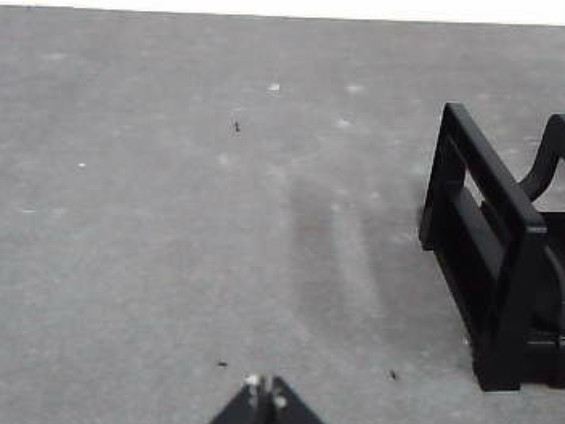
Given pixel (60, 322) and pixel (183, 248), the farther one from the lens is pixel (183, 248).
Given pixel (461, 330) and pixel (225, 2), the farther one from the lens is pixel (225, 2).
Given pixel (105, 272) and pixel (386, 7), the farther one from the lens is pixel (386, 7).
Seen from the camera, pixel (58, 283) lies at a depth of 14 inches.
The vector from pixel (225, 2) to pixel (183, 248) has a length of 17 inches.
